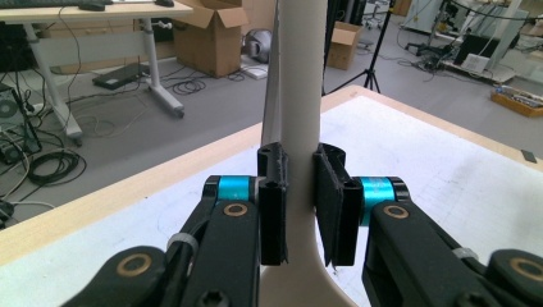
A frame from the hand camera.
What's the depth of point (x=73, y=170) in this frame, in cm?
131.0 centimeters
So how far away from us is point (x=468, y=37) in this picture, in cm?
316.1 centimeters
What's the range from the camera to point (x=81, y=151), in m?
1.427 meters
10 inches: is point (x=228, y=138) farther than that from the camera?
yes
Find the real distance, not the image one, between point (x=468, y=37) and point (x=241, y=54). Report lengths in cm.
262.2 centimeters
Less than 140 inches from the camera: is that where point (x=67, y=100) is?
yes
